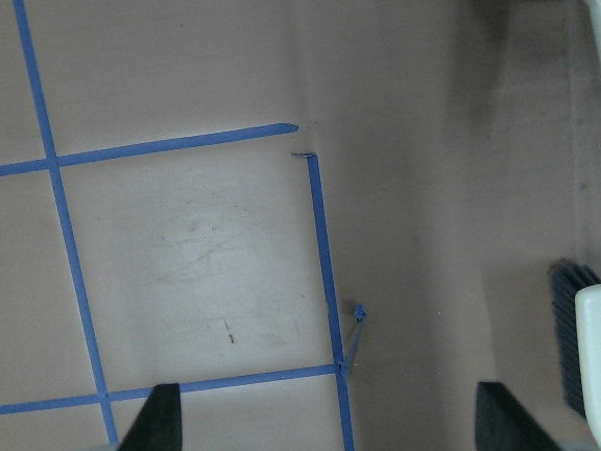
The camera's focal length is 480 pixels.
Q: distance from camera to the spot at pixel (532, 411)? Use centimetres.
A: About 49.0 centimetres from the camera.
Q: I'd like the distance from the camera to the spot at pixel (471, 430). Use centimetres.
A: I'd say 49.3 centimetres.
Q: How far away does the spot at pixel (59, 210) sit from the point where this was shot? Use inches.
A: About 17.9 inches.
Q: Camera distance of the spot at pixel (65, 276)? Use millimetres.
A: Roughly 466 millimetres from the viewpoint.
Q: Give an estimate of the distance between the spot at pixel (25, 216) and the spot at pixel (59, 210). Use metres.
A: About 0.034 metres, straight-line.
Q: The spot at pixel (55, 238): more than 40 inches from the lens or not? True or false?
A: False
